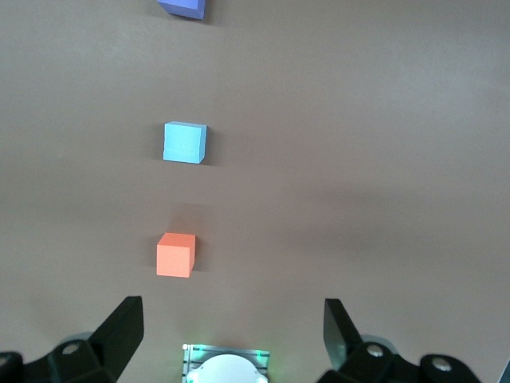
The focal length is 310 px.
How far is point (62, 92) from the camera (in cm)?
53.8
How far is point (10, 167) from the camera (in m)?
0.57
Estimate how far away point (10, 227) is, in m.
0.61
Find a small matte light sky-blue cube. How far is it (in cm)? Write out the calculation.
Pixel: (185, 139)
Endpoints: (182, 161), (186, 123)
Size in the image = sqrt((186 - 182)^2 + (161 - 123)^2) = 38 px
True size ≈ 6.3 cm
Distance from the camera = focal length * true size / size in the image = 310 * 6.3 / 38 = 51.4 cm
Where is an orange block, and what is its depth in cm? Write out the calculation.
Pixel: (176, 247)
Endpoints: (174, 276), (176, 233)
Size in the image = sqrt((176 - 174)^2 + (276 - 233)^2) = 43 px
True size ≈ 8.2 cm
Distance from the camera = focal length * true size / size in the image = 310 * 8.2 / 43 = 59.1 cm
